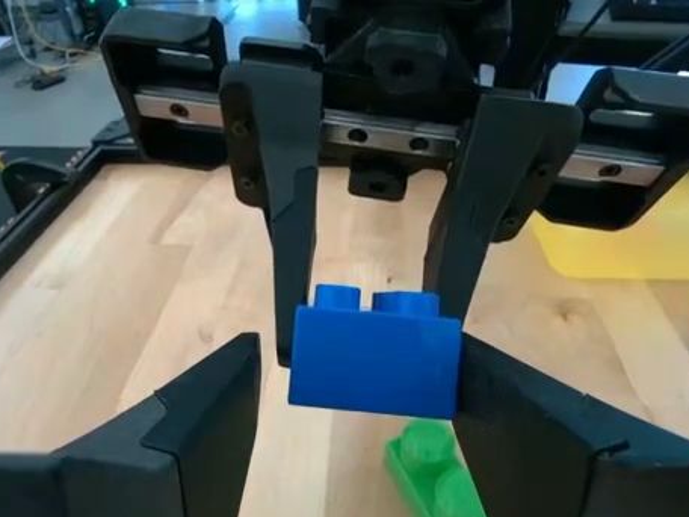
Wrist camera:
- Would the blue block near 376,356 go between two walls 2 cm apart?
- No.
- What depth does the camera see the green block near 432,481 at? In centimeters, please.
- 24.2 cm.
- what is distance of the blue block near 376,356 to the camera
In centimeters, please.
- 9.7 cm.
